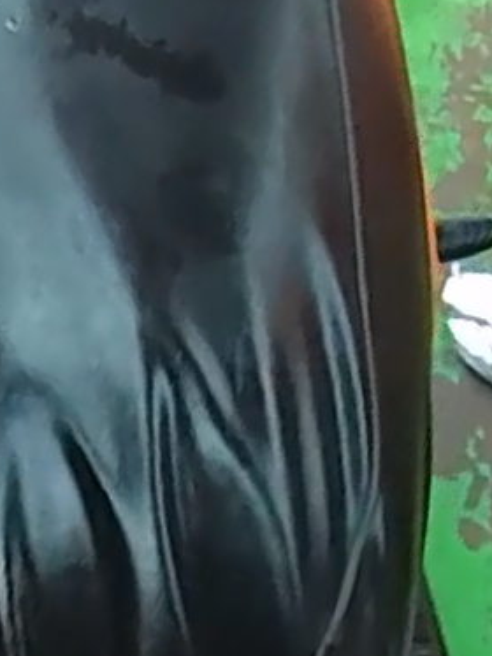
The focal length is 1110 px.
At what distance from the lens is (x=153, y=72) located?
420mm

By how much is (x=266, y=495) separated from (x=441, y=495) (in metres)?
1.00

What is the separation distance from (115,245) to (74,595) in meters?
0.12

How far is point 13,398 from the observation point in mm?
378

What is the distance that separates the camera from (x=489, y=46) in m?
1.58

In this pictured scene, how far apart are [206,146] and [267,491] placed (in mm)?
127

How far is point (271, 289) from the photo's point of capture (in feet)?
1.33

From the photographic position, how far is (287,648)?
0.40 m

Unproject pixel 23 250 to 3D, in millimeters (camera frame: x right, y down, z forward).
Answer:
(-80, -28, 393)

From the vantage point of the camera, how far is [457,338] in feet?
4.55

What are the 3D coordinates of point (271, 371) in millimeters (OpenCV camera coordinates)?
(9, 15, 398)

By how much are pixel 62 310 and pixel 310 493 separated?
109 millimetres

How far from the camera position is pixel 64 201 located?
0.40 m

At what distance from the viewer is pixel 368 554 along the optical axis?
43.0 cm

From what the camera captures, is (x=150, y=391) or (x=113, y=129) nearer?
(x=150, y=391)

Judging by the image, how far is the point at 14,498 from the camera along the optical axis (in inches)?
14.78

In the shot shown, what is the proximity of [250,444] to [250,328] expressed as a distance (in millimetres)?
40

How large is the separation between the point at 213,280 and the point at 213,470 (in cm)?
6.5

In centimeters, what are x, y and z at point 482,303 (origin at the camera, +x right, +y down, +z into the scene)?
(29.9, -3.4, 144.6)
